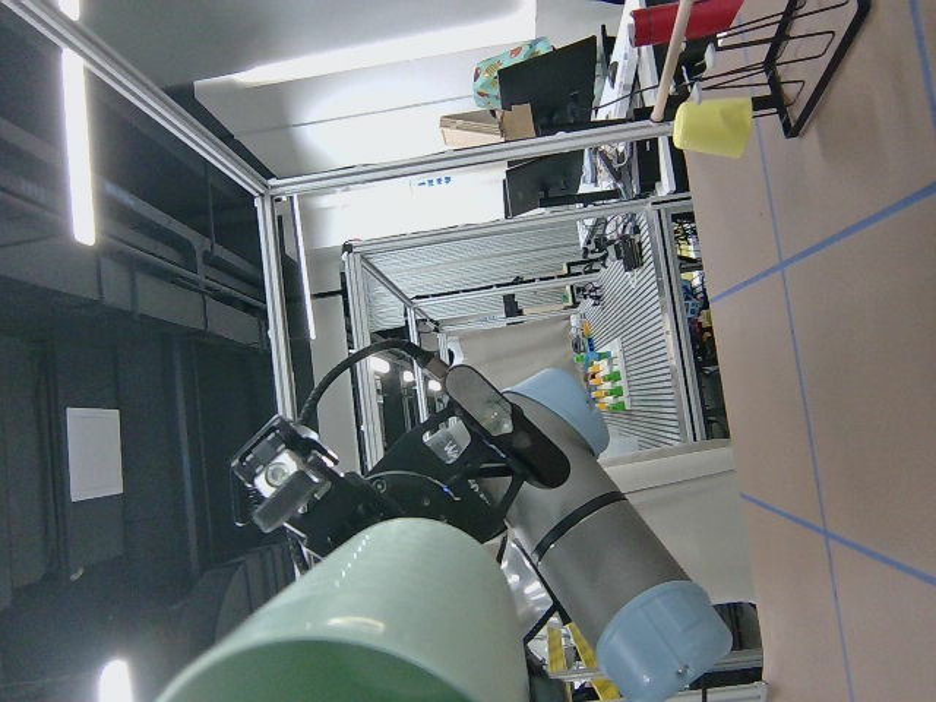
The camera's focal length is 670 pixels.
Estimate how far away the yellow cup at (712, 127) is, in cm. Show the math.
Physical size: about 9.3 cm
Edges: (674, 127), (750, 127)
Size in pixels = 750 - 674 = 76 px
Distance from the camera = focal length * physical size / size in pixels = 670 * 9.3 / 76 = 82.0 cm
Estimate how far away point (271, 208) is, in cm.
151.8
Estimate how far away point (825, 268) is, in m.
0.88
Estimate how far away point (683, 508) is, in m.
1.88
